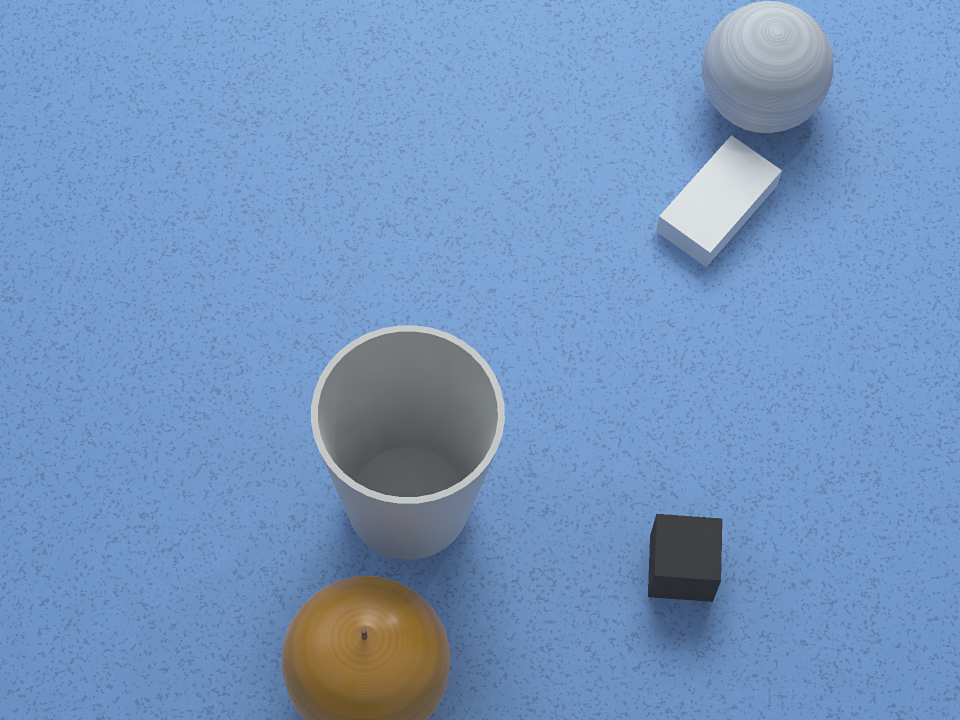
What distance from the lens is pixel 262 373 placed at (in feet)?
3.58

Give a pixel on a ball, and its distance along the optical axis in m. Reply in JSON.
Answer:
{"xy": [767, 66], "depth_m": 1.100}

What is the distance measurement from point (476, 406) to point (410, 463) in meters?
0.08

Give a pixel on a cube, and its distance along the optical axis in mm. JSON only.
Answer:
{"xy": [685, 557], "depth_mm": 1026}

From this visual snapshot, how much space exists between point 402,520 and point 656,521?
12.8 cm

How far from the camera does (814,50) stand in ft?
3.63

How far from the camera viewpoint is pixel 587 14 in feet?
3.88

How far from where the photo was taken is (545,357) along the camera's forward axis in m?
1.10

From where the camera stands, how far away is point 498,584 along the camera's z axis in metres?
1.05

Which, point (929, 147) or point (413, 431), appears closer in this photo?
point (413, 431)

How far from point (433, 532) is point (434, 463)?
6.7 cm

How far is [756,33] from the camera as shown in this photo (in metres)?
1.10

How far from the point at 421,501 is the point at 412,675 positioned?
0.258 feet

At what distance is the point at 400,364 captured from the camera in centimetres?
100.7

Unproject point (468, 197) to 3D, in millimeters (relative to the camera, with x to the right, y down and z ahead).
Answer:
(-6, -83, 1135)

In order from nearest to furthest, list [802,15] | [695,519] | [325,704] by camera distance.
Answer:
1. [325,704]
2. [695,519]
3. [802,15]

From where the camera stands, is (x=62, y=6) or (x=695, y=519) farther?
(x=62, y=6)

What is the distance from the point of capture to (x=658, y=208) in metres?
1.14

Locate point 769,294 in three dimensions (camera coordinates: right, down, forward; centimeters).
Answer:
(14.6, -3.3, 111.7)
